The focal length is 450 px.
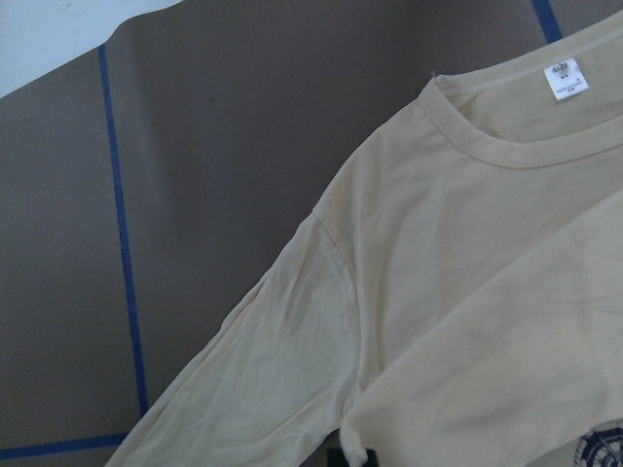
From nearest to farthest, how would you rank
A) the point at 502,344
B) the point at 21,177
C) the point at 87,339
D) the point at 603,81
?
1. the point at 502,344
2. the point at 603,81
3. the point at 87,339
4. the point at 21,177

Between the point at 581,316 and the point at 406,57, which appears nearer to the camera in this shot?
the point at 581,316

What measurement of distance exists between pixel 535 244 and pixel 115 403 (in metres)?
0.381

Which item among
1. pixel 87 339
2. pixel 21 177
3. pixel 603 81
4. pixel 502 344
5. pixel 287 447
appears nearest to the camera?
pixel 502 344

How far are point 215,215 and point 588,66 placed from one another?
12.02 inches

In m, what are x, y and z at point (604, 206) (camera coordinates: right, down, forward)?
(0.182, -0.016, 0.280)

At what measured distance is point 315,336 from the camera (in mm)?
350

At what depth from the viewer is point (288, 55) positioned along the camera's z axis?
393 millimetres

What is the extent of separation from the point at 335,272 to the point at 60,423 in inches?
12.49

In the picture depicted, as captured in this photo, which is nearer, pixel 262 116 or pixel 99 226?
pixel 262 116

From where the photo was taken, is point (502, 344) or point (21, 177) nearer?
point (502, 344)

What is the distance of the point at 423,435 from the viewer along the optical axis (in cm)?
21.4

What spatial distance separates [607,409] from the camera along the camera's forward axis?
0.259 meters

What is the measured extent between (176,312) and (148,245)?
7.1cm

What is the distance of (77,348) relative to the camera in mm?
440

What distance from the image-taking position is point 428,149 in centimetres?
33.4

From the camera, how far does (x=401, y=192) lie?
33.8cm

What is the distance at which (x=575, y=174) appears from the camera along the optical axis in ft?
0.974

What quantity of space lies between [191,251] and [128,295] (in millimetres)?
80

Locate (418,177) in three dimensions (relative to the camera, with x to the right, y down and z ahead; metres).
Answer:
(0.078, -0.041, 0.335)

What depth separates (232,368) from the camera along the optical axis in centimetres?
37.2

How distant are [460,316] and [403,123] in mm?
165

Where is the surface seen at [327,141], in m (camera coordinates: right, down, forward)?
(0.012, -0.074, 0.370)
